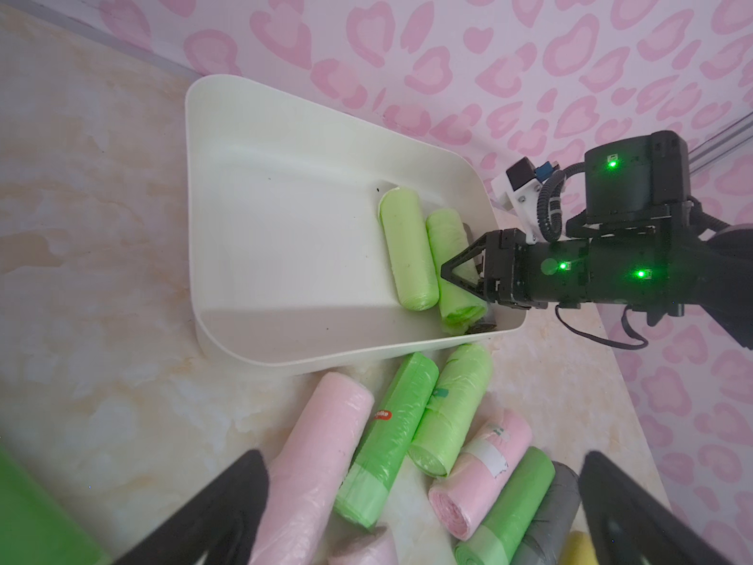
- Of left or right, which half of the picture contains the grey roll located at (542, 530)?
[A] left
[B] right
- [B] right
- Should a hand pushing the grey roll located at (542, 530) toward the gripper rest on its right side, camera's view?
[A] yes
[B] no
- [A] yes
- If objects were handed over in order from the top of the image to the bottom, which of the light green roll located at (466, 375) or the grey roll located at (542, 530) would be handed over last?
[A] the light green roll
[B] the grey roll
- [B] the grey roll
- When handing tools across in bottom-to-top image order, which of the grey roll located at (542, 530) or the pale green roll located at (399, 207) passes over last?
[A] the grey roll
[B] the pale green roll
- [B] the pale green roll
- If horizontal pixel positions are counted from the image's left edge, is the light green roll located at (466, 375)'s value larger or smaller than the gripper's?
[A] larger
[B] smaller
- [A] larger
